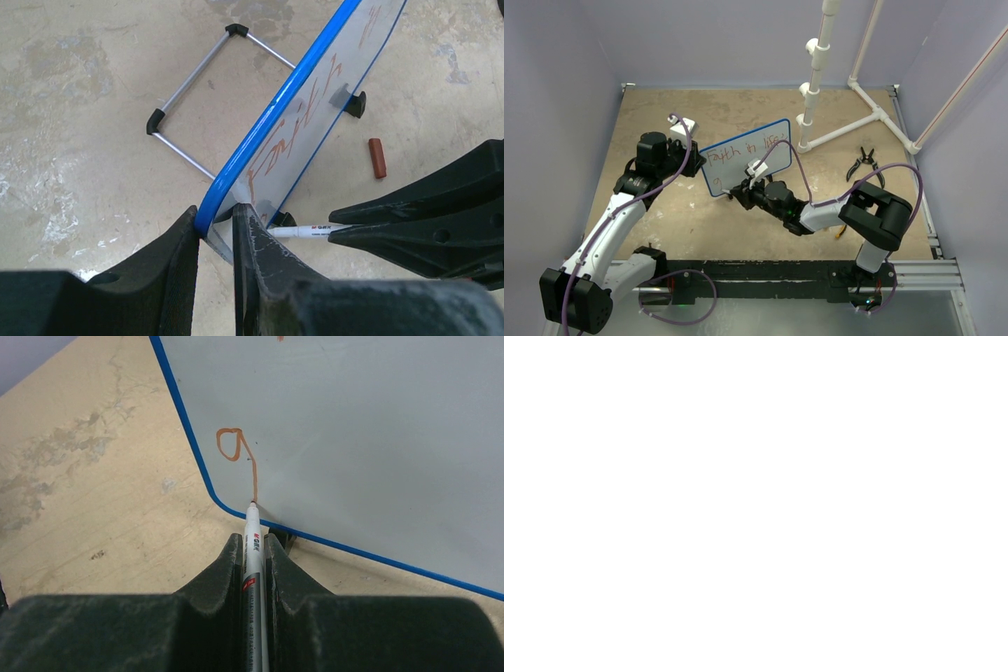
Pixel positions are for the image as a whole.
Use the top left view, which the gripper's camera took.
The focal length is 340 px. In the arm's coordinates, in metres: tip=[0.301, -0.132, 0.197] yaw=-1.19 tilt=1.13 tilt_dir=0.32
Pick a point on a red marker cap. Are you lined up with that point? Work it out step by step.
Red marker cap: pixel (377, 157)
Going straight down, the gripper lands at: (221, 209)
Offset right in the picture ≈ 0.180 m
Offset up in the picture ≈ 0.078 m
Picture right, in the arm's axes = (cos(yaw), sin(yaw)) = (cos(-1.19), sin(-1.19)) = (0.372, -0.928)
Picture up, in the arm's axes = (-sin(yaw), cos(yaw)) = (0.928, 0.372)
Move = offset right × picture right + offset up × picture up = 0.180 × (0.372, -0.928) + 0.078 × (0.928, 0.372) = (0.139, -0.138) m
Target = tip + move = (0.301, -0.132) + (0.139, -0.138) = (0.440, -0.270) m
Length of the move = √(0.139² + (-0.138)²) = 0.196 m
Lined up (within 0.02 m)? 0.196 ≥ 0.02, so no
